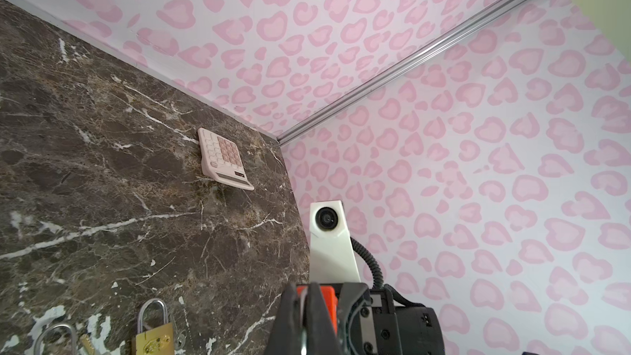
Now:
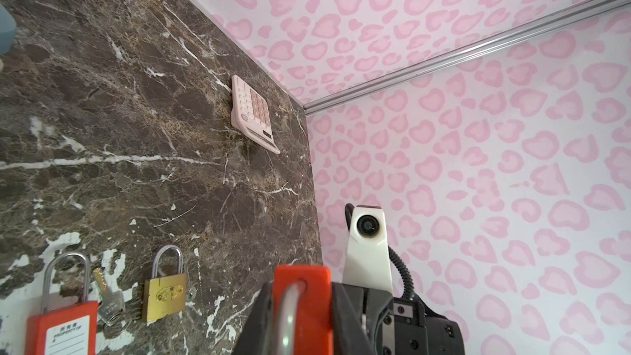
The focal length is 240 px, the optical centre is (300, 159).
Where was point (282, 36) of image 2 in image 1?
[241, 83]
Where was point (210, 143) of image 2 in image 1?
[183, 195]
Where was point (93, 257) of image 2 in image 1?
[78, 325]
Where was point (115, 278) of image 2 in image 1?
[102, 340]
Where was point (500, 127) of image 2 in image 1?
[452, 121]
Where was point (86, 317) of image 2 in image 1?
out of view
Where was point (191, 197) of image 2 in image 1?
[170, 250]
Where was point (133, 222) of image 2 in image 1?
[115, 285]
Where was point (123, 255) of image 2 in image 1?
[107, 318]
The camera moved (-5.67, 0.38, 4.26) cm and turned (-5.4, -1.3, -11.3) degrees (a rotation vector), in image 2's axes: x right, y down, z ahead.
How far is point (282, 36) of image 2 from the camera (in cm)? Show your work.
In image 1: (241, 83)
Lens distortion: small, but non-square pixels can throw off triangulation
Depth ≈ 58.8 cm
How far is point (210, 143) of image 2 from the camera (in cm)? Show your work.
In image 1: (183, 195)
Lens distortion: small
Without the rotation = (183, 195) rotated by (5.4, 1.3, 11.3) degrees = (188, 149)
Parallax in x = 188 − 210 = -22 px
Pixels from centre = 188 − 300 = -112 px
Depth = (focal length × move right − pixels from centre × move ahead) ÷ parallax = (240 × (-5.67) − (-112) × 4.26) ÷ (-22) = (-1360.8 − (-477.12)) ÷ (-22) = -883.68 ÷ (-22) = 40.2 cm
